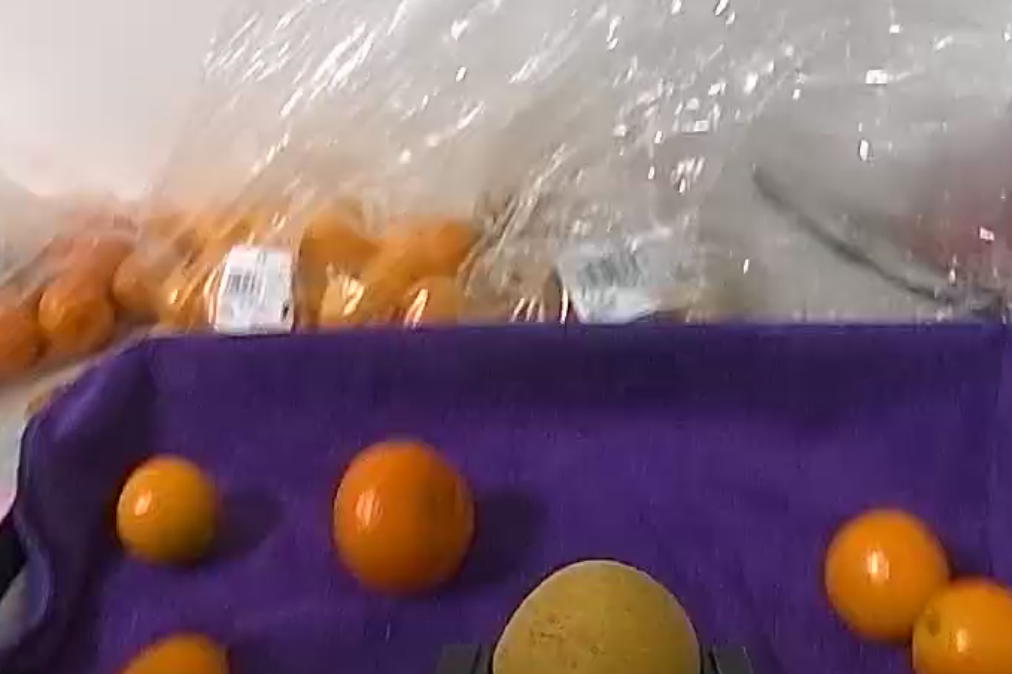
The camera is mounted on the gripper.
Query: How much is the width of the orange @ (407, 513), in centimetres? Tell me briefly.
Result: For the orange @ (407, 513), the width is 3.9 centimetres.
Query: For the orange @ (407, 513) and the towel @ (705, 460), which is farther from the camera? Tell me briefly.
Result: Of the two, the orange @ (407, 513) and the towel @ (705, 460), the farther is the towel.
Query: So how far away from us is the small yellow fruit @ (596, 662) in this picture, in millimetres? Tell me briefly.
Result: Relative to the camera, the small yellow fruit @ (596, 662) sits at a depth of 107 millimetres.
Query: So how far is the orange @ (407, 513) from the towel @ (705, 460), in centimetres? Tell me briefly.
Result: The segment joining the orange @ (407, 513) and the towel @ (705, 460) has a length of 9.9 centimetres.
